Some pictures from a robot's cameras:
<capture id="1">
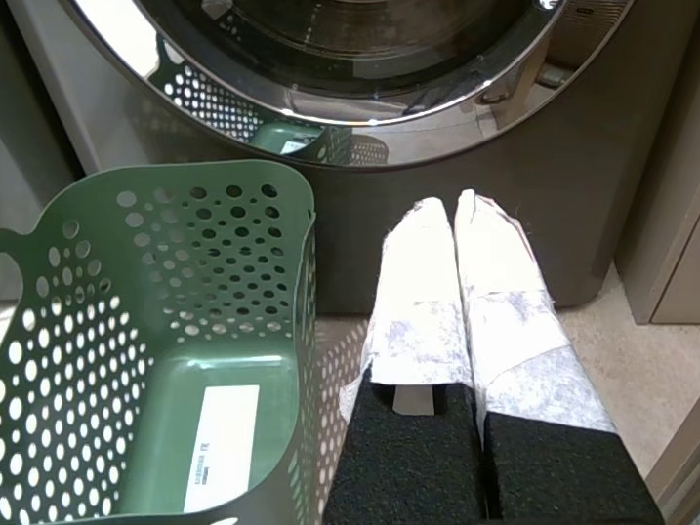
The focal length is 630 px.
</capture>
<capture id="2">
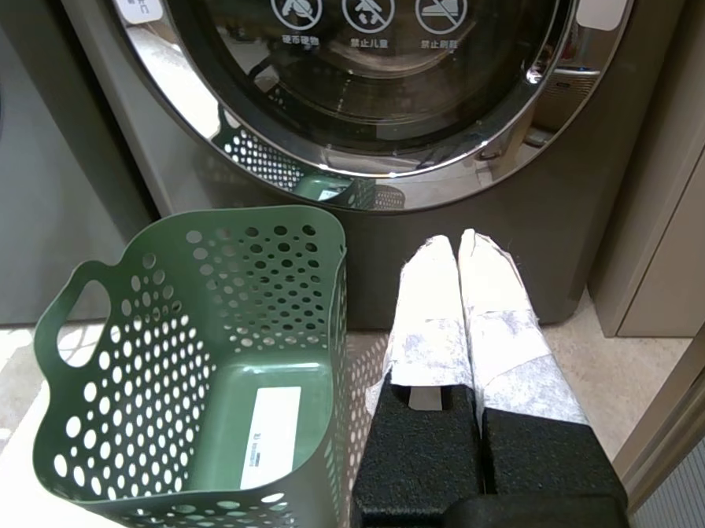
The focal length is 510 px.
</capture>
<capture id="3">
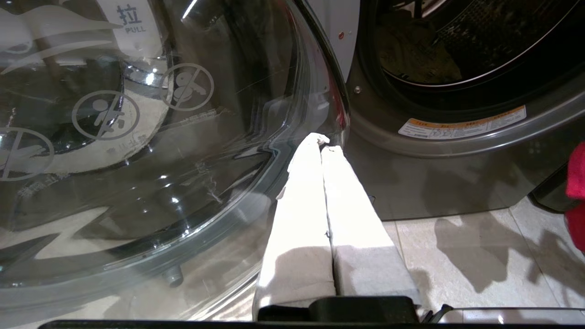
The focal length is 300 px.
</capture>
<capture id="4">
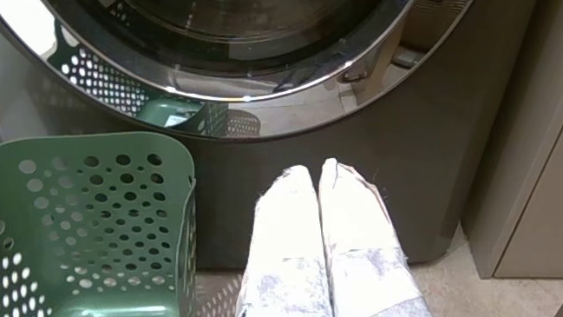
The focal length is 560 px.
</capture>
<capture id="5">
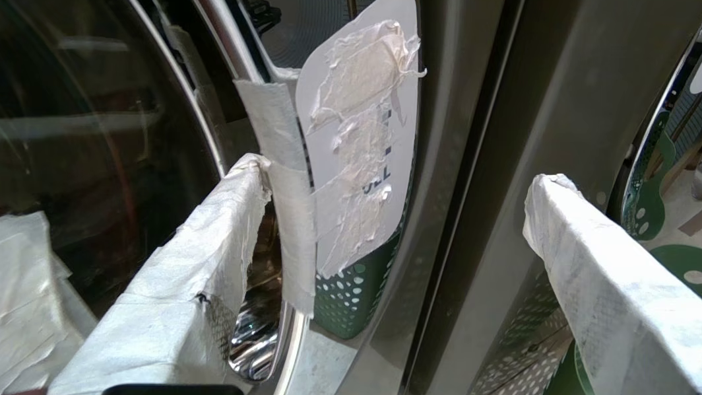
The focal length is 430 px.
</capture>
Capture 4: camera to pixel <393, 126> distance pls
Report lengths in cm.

70.8 centimetres.

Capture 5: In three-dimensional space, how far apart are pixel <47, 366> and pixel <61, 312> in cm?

1.9 centimetres.

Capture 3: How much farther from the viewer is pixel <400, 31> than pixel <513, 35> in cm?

10.6 centimetres.

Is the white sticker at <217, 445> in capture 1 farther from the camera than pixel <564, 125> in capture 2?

Yes.

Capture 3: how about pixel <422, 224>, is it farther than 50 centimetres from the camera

Yes.

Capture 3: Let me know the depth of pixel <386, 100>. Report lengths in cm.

50.1 centimetres.

